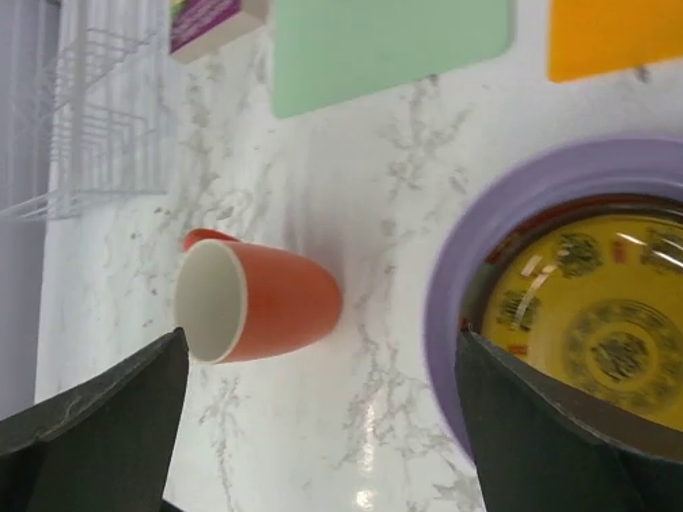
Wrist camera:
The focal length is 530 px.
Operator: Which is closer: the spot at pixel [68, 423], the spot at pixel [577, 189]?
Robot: the spot at pixel [68, 423]
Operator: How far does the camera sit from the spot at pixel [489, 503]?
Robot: 11.9 centimetres
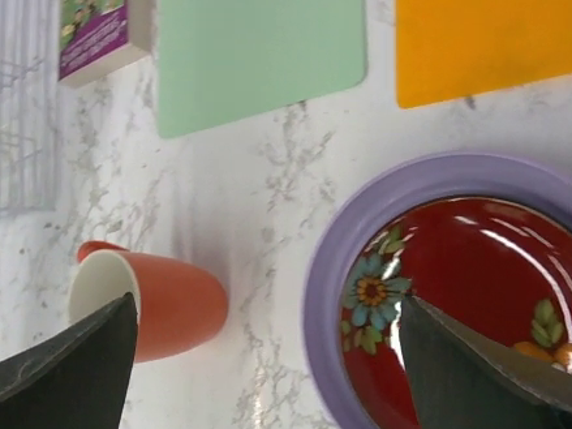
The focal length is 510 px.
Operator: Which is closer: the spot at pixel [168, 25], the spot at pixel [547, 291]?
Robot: the spot at pixel [547, 291]
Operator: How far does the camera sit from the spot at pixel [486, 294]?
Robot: 29.2 centimetres
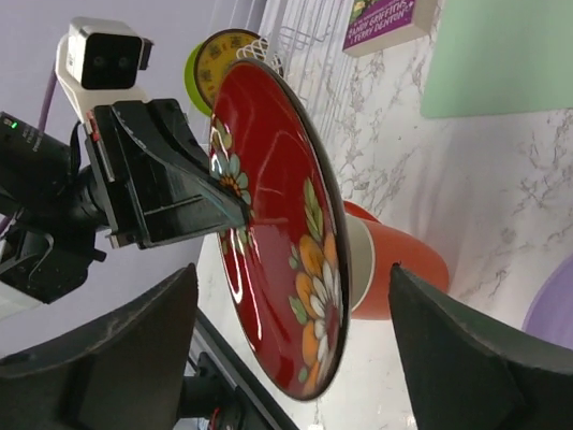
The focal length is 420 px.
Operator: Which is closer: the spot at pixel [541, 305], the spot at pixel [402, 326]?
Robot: the spot at pixel [402, 326]
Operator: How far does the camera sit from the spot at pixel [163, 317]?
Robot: 11.1 centimetres
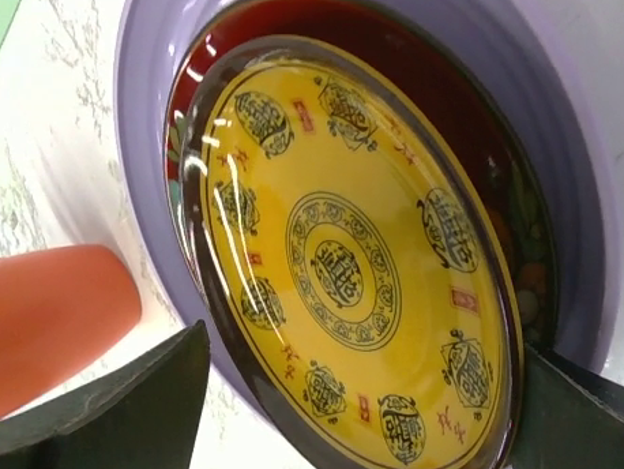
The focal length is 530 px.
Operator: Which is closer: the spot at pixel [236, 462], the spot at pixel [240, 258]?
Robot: the spot at pixel [240, 258]
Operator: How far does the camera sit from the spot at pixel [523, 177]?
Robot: 11.2 centimetres
